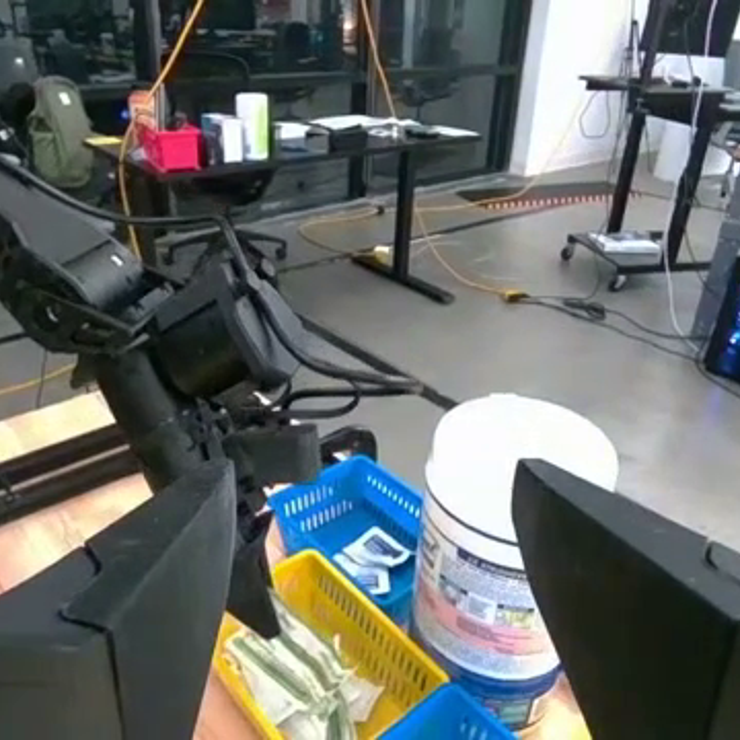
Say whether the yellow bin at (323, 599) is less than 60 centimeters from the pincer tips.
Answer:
yes
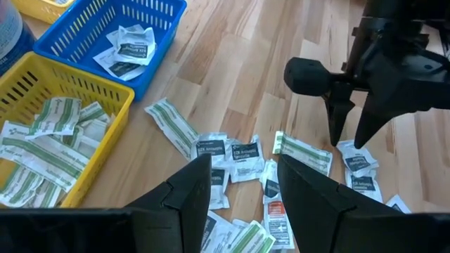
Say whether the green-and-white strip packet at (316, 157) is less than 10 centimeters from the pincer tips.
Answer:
no
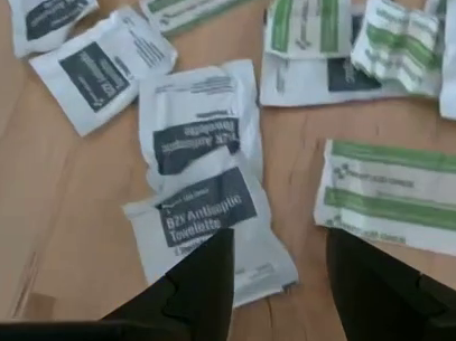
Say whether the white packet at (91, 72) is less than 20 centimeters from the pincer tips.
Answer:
yes
